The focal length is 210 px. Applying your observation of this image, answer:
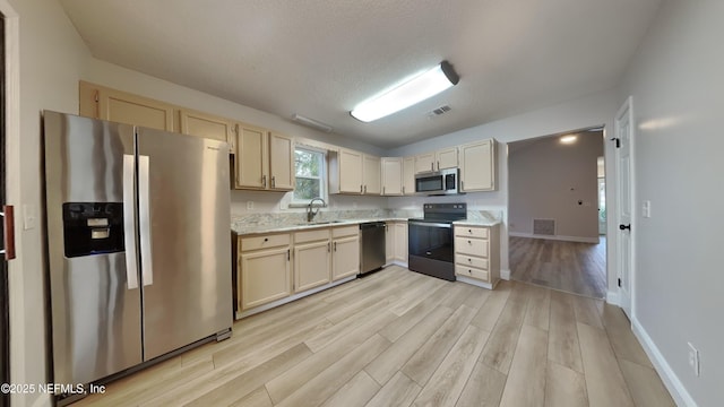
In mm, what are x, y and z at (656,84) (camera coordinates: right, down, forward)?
(2117, -857, 1543)

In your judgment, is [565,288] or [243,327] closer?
[243,327]

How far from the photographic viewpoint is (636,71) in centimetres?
189

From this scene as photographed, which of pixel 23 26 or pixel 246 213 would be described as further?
pixel 246 213

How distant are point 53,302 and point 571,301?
4.46 metres

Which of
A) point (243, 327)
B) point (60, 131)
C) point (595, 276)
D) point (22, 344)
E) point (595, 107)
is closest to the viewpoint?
point (22, 344)

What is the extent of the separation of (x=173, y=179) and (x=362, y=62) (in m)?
1.85

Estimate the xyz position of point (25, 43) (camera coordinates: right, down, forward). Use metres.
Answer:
(-1.80, -0.86, 1.15)

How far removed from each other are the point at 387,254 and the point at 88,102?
152 inches

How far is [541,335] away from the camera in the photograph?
1887 millimetres

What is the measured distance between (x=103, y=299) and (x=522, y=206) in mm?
8471

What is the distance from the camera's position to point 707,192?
1.04m

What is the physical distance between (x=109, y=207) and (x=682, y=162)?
140 inches

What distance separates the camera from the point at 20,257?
109cm

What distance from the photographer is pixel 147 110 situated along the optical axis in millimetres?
1942

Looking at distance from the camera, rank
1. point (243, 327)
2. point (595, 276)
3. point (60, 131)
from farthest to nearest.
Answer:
point (595, 276), point (243, 327), point (60, 131)

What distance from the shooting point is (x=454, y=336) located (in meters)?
1.89

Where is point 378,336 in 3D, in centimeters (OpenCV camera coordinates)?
(14, 117, 190)

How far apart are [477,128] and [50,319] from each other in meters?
4.83

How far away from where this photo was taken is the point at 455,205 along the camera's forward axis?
149 inches

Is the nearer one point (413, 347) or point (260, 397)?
point (260, 397)

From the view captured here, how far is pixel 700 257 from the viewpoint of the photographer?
1.09m

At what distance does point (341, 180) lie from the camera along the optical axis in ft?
11.8
